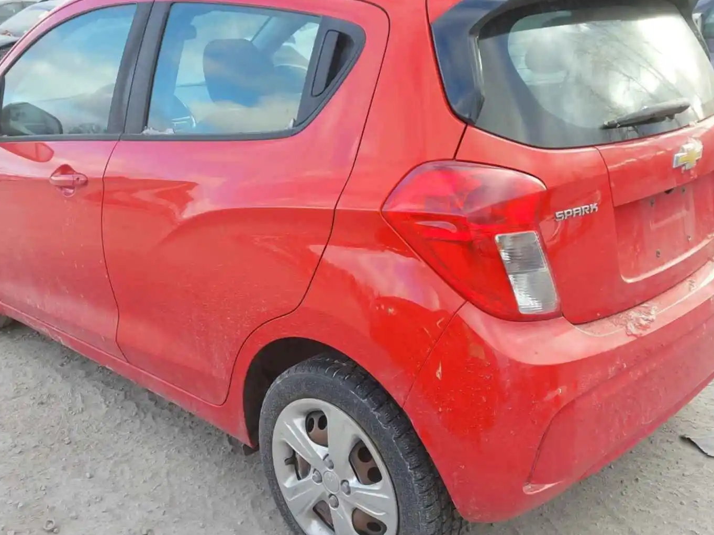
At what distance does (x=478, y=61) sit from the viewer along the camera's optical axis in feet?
6.48

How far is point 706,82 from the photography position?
102 inches

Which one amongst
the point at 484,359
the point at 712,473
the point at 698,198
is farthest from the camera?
the point at 712,473

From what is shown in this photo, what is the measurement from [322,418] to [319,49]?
1.10 m

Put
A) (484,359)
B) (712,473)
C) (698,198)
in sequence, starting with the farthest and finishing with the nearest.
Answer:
1. (712,473)
2. (698,198)
3. (484,359)

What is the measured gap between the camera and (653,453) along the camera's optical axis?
2.97m

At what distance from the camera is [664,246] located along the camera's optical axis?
2266 millimetres

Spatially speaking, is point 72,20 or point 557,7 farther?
point 72,20

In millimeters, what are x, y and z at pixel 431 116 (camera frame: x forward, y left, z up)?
(1970, -186, 382)

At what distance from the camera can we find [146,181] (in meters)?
2.63

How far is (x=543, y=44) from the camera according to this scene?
211cm

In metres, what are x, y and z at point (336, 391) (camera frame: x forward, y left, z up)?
(2.18, 0.06, -0.35)

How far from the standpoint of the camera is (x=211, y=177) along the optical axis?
242 cm

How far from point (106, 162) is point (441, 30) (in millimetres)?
1390

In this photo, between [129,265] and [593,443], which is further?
[129,265]

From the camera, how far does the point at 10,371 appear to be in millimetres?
3779

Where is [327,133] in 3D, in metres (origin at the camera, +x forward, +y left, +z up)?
(2.15, 0.08, 0.37)

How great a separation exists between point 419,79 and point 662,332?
0.97m

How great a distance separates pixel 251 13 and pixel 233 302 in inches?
36.4

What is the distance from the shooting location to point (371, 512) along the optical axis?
224cm

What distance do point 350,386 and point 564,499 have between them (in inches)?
42.4

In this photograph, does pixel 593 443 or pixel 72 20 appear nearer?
pixel 593 443

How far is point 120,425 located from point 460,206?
2081 millimetres
